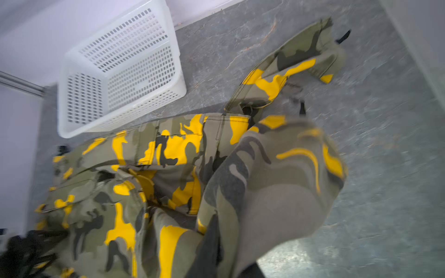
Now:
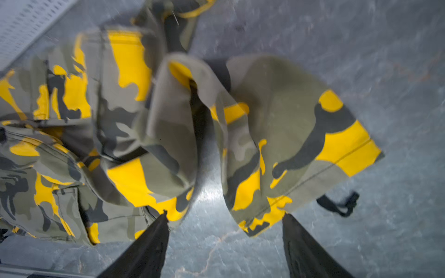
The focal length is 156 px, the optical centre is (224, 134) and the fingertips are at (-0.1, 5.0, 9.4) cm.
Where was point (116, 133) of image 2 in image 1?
[225, 172]
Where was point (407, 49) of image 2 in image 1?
[379, 131]
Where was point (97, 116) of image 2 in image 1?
[213, 161]
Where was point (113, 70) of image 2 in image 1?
[228, 134]
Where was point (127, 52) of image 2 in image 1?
[239, 125]
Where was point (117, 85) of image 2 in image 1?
[229, 142]
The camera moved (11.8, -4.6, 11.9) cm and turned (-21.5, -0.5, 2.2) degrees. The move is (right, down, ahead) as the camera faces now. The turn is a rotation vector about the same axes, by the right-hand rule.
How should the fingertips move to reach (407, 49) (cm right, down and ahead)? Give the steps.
In image 1: (379, 131)
Lens distortion: small, but non-square pixels can throw off triangulation
Depth by eye ≈ 15.3 cm
Right of the camera ≈ 18.1 cm
Down from the camera ≈ -7.8 cm
Offset = (right, down, depth) − fingertips = (18.1, -7.8, 15.3) − (-0.1, 5.0, 9.4) = (18.2, -12.8, 5.9) cm
Is that point where the fingertips would close? no
